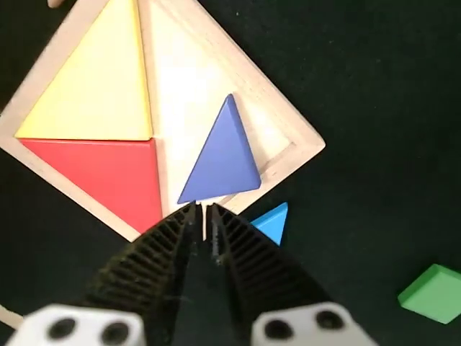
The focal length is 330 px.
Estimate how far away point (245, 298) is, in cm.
8.3
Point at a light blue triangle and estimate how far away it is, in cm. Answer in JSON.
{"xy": [273, 223], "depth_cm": 18.2}
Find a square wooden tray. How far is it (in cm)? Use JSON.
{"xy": [189, 76], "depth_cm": 15.1}
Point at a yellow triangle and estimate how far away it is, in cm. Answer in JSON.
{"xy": [94, 86], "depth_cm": 15.3}
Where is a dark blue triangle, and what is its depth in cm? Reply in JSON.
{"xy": [224, 154], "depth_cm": 16.5}
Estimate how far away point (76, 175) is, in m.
0.18
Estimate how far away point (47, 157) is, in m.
0.17
